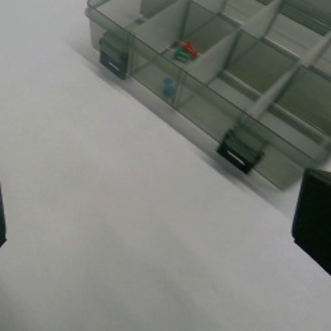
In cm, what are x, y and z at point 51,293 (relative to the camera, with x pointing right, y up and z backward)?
(-6.3, -7.1, -15.8)

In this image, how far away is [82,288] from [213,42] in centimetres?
20.5

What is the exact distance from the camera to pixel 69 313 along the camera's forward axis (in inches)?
6.10

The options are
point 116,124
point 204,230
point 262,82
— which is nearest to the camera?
point 204,230

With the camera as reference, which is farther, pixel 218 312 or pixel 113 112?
pixel 113 112

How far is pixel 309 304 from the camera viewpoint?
181mm

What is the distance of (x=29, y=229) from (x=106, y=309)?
65mm

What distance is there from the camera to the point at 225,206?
0.201 m

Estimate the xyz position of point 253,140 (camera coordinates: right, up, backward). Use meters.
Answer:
(0.052, 0.015, -0.191)

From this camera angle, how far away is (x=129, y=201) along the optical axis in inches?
7.54

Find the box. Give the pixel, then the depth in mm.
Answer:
(255,76), 244 mm

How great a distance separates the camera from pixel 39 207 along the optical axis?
180 mm

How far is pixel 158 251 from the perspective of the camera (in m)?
0.179

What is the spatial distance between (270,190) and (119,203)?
0.101 metres

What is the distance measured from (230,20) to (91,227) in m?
0.236

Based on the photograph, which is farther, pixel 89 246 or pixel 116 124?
pixel 116 124

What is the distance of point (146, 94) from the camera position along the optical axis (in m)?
0.237

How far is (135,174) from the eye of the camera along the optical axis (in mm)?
202
